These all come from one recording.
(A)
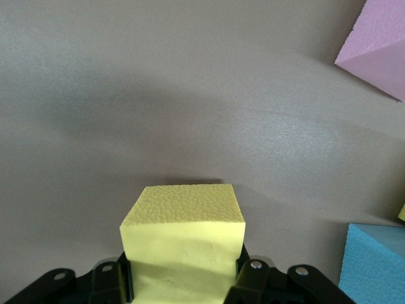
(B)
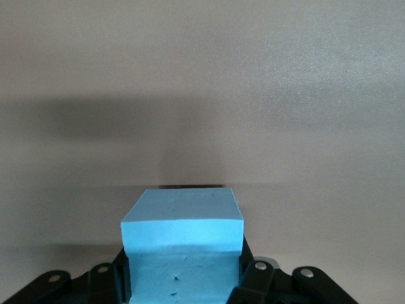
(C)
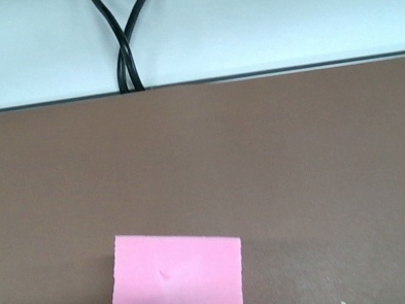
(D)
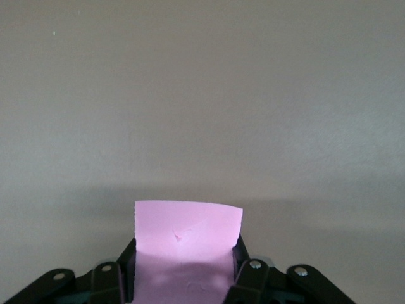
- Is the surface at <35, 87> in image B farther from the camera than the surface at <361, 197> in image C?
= no
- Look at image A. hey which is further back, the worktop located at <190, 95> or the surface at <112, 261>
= worktop located at <190, 95>
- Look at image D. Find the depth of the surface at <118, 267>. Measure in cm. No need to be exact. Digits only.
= 11
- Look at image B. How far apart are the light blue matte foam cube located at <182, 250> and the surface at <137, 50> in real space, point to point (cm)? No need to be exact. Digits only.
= 13
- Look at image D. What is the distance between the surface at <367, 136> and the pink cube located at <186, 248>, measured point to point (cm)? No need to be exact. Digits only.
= 20
